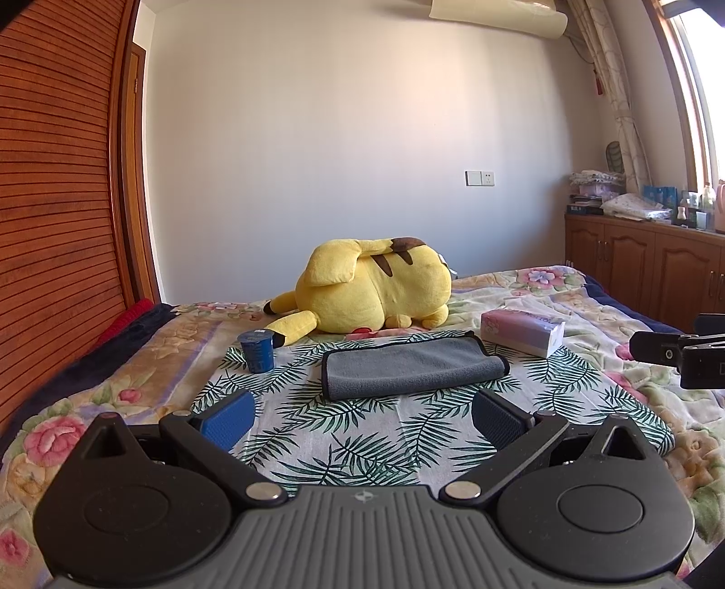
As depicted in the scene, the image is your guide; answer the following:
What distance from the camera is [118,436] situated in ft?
0.224

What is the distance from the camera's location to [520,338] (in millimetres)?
564

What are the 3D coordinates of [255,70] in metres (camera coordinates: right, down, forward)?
(-0.594, -1.306, 1.392)

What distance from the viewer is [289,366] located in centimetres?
58.8

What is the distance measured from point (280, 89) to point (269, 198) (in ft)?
1.988

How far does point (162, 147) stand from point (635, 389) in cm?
219.7

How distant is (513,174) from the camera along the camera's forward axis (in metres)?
1.643

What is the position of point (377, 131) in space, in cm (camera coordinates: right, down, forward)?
(5.8, -93.7, 155.4)

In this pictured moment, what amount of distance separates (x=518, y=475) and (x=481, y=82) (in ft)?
6.645

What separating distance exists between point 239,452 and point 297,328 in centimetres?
37.0

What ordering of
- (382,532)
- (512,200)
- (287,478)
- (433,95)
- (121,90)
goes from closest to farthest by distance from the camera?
(382,532), (287,478), (121,90), (433,95), (512,200)

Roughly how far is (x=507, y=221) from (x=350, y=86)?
1.128 m

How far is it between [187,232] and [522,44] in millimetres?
2278

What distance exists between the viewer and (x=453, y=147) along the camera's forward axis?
1595 mm

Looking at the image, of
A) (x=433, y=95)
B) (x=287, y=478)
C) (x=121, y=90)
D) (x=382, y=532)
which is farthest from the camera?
(x=433, y=95)

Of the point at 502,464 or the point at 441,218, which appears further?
the point at 441,218

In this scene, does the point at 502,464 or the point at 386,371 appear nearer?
the point at 502,464

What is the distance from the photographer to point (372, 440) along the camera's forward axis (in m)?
0.378

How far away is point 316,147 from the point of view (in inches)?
61.55

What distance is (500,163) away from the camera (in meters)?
1.623

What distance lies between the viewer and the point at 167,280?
1725mm

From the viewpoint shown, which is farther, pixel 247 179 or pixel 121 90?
pixel 247 179

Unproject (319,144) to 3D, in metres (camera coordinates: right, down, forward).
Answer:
(-0.241, -0.867, 1.559)
